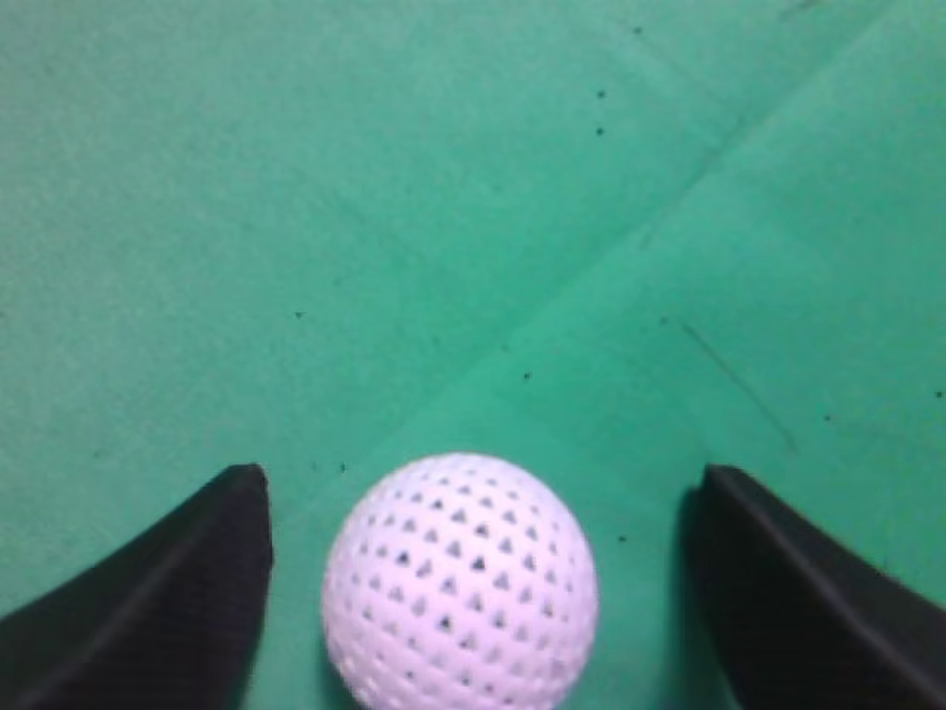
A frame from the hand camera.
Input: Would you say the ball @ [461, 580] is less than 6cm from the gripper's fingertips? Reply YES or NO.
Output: YES
